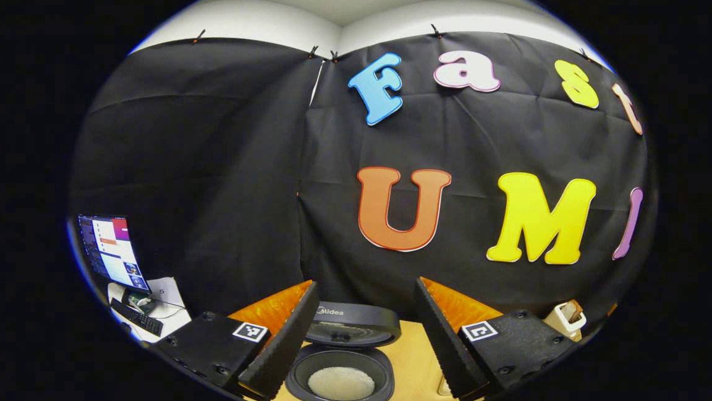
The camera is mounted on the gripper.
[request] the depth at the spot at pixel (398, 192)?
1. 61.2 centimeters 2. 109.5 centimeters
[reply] 1
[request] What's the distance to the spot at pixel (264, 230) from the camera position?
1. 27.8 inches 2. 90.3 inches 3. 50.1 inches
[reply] 1
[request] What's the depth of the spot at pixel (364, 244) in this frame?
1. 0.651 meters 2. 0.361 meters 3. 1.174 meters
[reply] 1
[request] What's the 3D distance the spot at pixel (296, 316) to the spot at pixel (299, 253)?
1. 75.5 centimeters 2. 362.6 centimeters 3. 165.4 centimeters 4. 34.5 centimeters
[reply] 1
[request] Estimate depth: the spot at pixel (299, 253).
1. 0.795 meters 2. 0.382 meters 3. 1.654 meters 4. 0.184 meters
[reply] 1
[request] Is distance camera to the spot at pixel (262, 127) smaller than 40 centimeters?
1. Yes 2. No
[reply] 2
